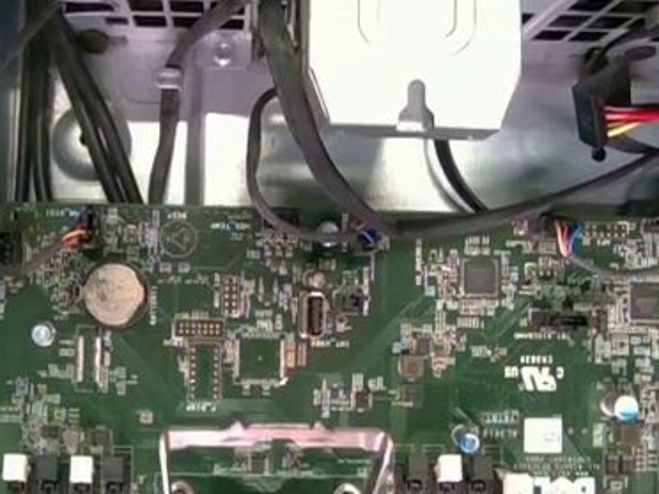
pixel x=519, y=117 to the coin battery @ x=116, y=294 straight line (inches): 6.2
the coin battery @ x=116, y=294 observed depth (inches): 8.7
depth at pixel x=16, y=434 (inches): 8.6
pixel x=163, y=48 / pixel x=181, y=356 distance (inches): 4.4
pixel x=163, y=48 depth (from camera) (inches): 9.9
